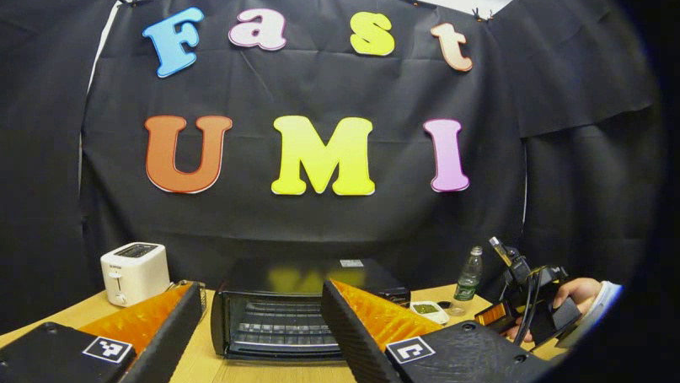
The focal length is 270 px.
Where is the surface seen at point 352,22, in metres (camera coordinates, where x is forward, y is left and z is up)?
(0.868, -0.100, 0.736)

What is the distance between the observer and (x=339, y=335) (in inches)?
4.52

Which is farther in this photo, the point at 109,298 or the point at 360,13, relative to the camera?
the point at 360,13

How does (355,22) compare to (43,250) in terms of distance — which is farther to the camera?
(355,22)

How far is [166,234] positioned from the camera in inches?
27.59

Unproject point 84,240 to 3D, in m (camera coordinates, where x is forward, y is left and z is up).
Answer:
(0.600, 0.846, -0.224)

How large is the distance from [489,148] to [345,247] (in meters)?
0.66

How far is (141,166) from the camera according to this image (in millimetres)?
683

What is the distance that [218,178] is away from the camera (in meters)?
0.75

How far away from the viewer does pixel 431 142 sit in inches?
34.65

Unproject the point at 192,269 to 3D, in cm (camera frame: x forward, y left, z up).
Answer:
(71.8, 44.0, -29.0)

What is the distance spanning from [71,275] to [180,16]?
118.1 centimetres

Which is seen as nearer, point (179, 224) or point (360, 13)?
point (179, 224)

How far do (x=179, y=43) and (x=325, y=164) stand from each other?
724mm

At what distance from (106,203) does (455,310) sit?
3.644 feet

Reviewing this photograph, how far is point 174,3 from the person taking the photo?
664 mm

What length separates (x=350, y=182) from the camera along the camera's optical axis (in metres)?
0.84

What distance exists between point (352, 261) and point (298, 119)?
0.51m

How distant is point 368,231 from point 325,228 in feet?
0.44

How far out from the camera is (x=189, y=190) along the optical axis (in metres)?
0.73

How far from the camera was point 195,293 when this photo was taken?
0.402 ft
